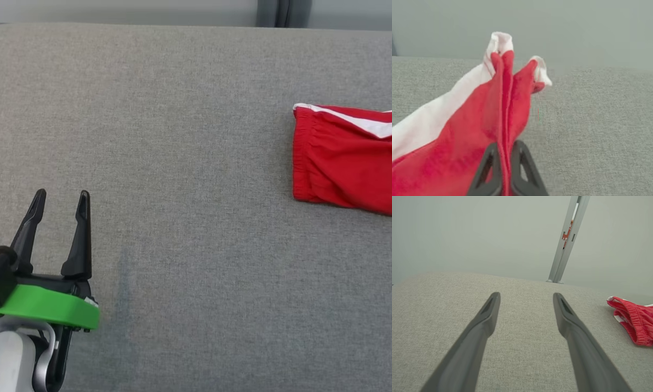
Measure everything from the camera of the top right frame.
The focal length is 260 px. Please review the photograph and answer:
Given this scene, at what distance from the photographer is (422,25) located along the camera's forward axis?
1.765ft

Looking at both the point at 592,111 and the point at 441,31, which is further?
the point at 441,31

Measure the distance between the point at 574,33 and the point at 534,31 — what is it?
0.088 m

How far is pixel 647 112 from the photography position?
0.978ft

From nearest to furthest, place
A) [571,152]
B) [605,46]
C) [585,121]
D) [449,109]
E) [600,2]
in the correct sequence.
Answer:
1. [449,109]
2. [571,152]
3. [585,121]
4. [600,2]
5. [605,46]

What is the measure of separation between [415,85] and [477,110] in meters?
0.149

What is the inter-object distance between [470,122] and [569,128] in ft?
0.455

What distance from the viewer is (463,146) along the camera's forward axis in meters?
0.137

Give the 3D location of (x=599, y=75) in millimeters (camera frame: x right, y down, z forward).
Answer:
(96, -27, 339)

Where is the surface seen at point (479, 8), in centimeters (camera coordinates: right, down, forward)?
(-8.7, -17.6, 52.5)

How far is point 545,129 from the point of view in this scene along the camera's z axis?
0.246 m

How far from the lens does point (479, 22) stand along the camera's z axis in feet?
1.795

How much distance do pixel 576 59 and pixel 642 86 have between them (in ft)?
1.037

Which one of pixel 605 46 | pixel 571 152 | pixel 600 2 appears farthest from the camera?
pixel 605 46

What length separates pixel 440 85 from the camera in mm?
263

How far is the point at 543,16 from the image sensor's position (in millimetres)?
554

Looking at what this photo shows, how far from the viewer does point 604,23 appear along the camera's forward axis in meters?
0.583

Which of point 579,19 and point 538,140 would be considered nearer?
point 538,140

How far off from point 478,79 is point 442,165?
5.5 cm

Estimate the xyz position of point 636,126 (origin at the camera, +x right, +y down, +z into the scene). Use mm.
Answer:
(118, 30, 277)

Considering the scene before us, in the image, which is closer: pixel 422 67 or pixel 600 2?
pixel 422 67

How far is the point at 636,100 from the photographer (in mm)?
311
